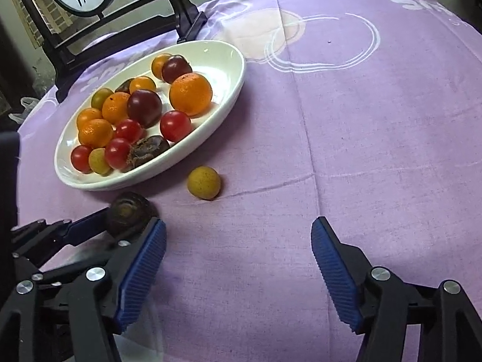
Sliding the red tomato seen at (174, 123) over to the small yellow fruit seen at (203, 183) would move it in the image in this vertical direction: down.
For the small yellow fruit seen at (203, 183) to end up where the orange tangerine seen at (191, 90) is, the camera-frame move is 2.0cm to the left, 8.3cm up and 5.6cm forward.
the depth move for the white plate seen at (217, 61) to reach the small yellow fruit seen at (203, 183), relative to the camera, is closer
